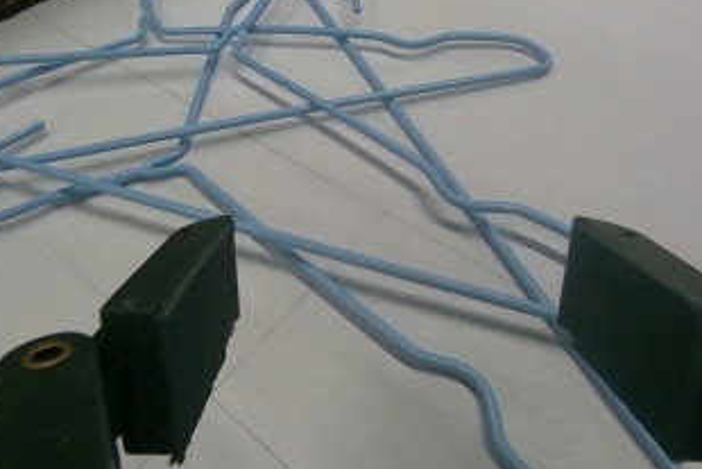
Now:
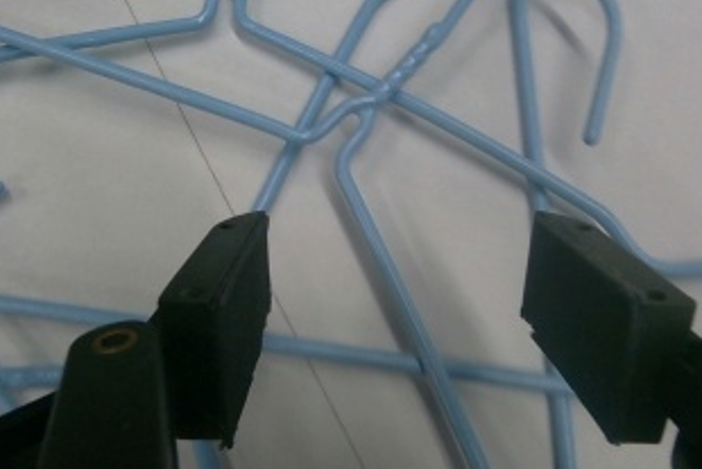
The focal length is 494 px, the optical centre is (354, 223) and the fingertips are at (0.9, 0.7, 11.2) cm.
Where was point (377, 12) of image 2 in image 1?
[235, 12]
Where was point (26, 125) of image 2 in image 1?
[48, 105]
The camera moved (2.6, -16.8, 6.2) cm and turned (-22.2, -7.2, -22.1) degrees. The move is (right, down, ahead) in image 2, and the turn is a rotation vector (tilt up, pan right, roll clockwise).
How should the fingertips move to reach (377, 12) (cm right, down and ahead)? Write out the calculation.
In image 1: (235, 12)
Lens distortion: small
With the camera's turn undone = (235, 12) rotated by (22.2, 7.2, 22.1) degrees = (429, -296)
Parallax in y = -296 - 12 = -308 px
Pixels from centre = -296 - 223 = -519 px
Depth = (focal length * move down - pixels from centre * move ahead) / parallax = (494 * (-16.8) - (-519) * 6.2) / (-308) = (-8299.2 - (-3217.8)) / (-308) = -5081.4 / (-308) = 16.5 cm
Right of the camera = (x - centre x) * depth / focal length = (377 - 354) * 16.5 / 494 = 0.8 cm
Down from the camera = (y - centre y) * depth / focal length = (12 - 223) * 16.5 / 494 = -7.0 cm
Offset = (right, down, depth) - fingertips = (0.8, -7.0, 16.5) - (0.9, 0.7, 11.2) = (-0.1, -7.7, 5.3) cm
If I closed now, would that point be between the fingertips? no
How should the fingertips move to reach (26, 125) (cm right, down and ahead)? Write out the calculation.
In image 1: (48, 105)
Lens distortion: small
With the camera's turn undone = (48, 105) rotated by (22.2, 7.2, 22.1) degrees = (183, -233)
Parallax in y = -233 - 125 = -358 px
Pixels from centre = -233 - 223 = -456 px
Depth = (focal length * move down - pixels from centre * move ahead) / parallax = (494 * (-16.8) - (-456) * 6.2) / (-358) = (-8299.2 - (-2827.2)) / (-358) = -5472 / (-358) = 15.3 cm
Right of the camera ~ -10.3 cm
Down from the camera ~ -3.1 cm
Offset = (right, down, depth) - fingertips = (-10.3, -3.1, 15.3) - (0.9, 0.7, 11.2) = (-11.2, -3.8, 4.1) cm
If I closed now, would that point be between the fingertips? no
